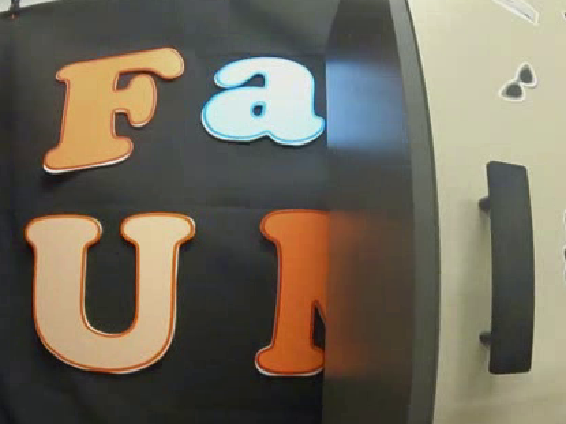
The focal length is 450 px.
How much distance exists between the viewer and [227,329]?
688 mm

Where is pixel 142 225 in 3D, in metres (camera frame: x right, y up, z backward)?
(-0.244, -0.022, -0.726)

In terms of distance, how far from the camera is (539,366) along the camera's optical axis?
0.801 ft

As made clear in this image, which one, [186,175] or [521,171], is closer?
[521,171]

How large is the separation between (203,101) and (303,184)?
0.902 feet

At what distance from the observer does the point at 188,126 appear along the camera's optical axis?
79.9 cm

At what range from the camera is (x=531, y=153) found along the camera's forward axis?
288 millimetres

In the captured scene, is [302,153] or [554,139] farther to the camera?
[302,153]

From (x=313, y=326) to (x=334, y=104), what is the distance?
1.321ft

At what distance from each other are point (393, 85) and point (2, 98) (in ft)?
2.860

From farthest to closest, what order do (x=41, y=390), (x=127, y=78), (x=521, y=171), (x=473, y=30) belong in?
(x=127, y=78), (x=41, y=390), (x=473, y=30), (x=521, y=171)

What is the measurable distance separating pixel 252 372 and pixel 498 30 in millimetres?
650

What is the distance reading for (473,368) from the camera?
0.804 feet

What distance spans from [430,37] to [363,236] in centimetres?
21.9

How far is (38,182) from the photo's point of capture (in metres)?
0.749

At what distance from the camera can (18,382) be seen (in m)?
0.642

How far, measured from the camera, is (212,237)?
28.67 inches

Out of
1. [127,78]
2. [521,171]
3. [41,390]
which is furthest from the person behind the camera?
[127,78]

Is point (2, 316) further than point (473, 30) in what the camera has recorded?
Yes

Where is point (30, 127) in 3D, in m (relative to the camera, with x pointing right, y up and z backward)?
(-0.516, 0.224, -0.781)

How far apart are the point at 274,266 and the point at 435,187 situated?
0.470 meters

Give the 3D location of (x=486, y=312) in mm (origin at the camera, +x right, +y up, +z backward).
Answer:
(135, -70, -255)

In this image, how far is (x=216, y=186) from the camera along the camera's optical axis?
763 millimetres
